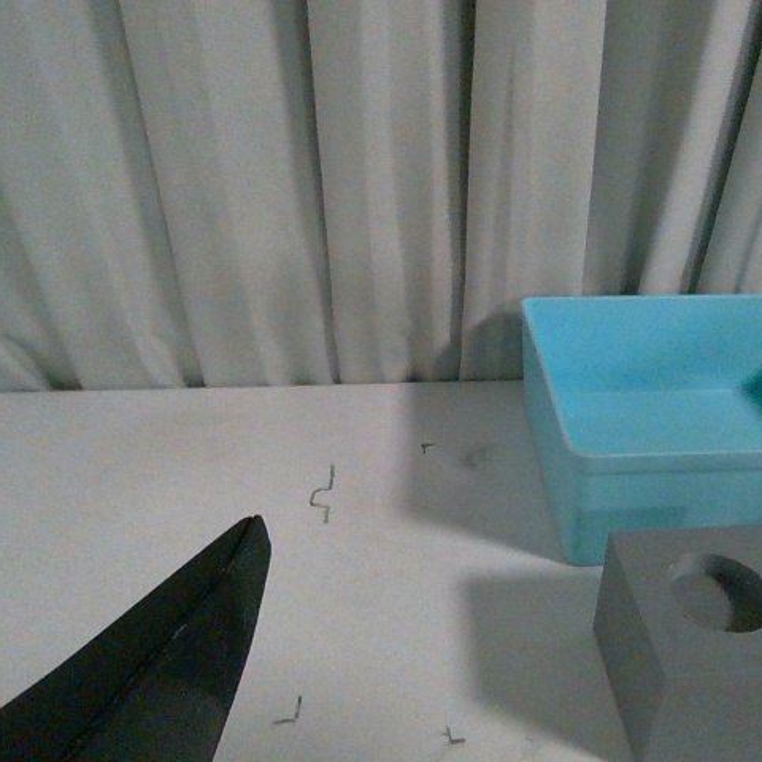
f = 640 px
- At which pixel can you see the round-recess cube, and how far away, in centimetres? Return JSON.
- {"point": [710, 669], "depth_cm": 27.2}
